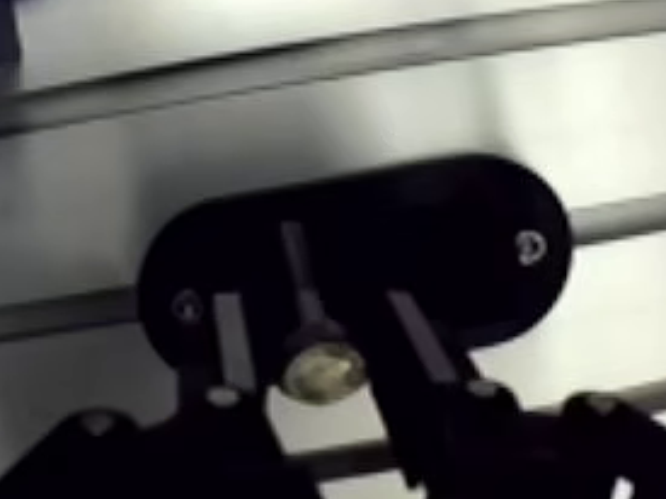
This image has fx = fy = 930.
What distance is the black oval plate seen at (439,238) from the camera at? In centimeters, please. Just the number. 21
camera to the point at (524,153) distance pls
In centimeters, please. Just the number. 22
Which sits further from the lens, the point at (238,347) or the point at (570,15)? point at (570,15)
